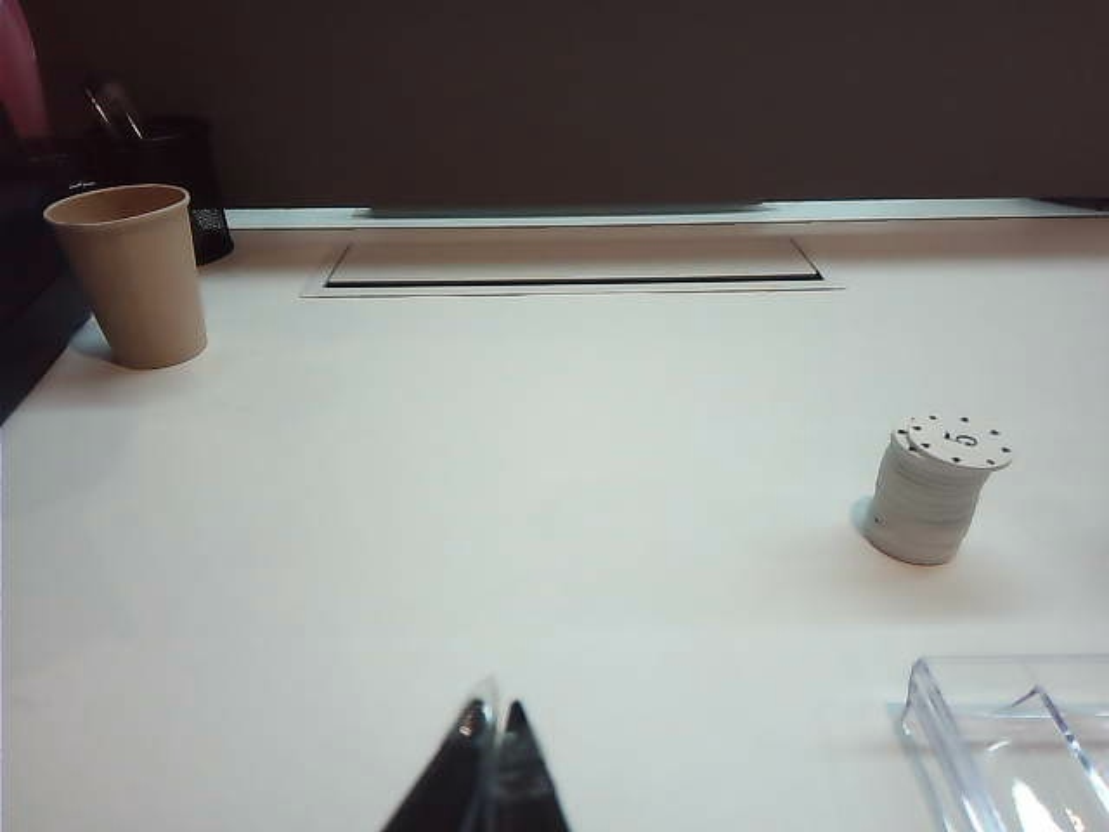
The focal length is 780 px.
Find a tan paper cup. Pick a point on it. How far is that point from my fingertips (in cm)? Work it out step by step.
Where the fingertips would meet: pixel (492, 733), depth ~ 9.5 cm
Tan paper cup: pixel (125, 234), depth ~ 42.9 cm
Ahead = object depth - fingertip depth = 42.9 - 9.5 = 33.4 cm
Right of the fingertips ~ -23.2 cm
Down from the fingertips ~ -13.7 cm
Total distance = sqrt(ahead**2 + right**2 + down**2) = sqrt(33.4**2 + (-23.2)**2 + (-13.7)**2) = 42.9 cm
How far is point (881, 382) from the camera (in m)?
0.456
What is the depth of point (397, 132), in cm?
64.9
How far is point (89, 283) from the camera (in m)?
0.447
